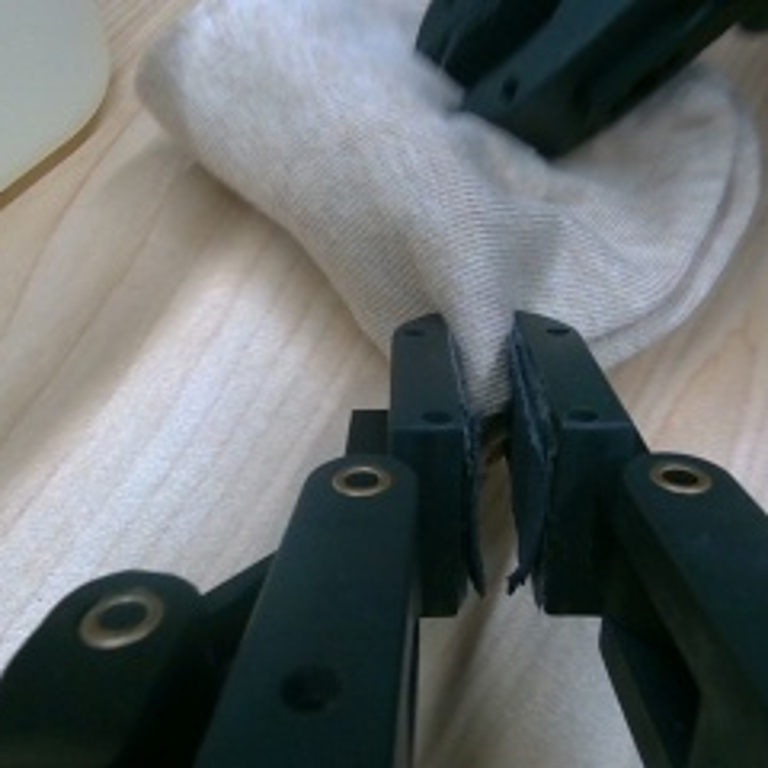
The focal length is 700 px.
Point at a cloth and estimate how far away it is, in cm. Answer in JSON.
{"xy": [468, 232], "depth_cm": 9.4}
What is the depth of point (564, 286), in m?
0.104
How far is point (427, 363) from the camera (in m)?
0.088
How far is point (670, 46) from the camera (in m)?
0.104
